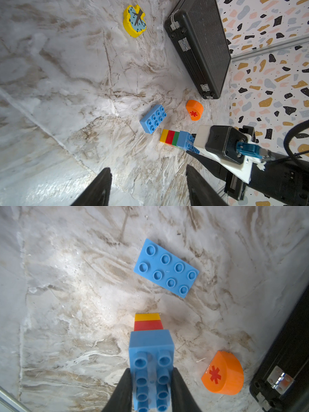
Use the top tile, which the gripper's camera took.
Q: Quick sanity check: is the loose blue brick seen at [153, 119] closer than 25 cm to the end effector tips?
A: Yes.
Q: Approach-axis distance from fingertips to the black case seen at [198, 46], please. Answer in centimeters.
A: 27.7
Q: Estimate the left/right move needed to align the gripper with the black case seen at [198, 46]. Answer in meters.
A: 0.131 to the right
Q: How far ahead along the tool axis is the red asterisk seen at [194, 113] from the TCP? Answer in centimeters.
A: 26.6
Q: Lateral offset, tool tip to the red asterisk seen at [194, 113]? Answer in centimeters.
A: 14.8 to the right
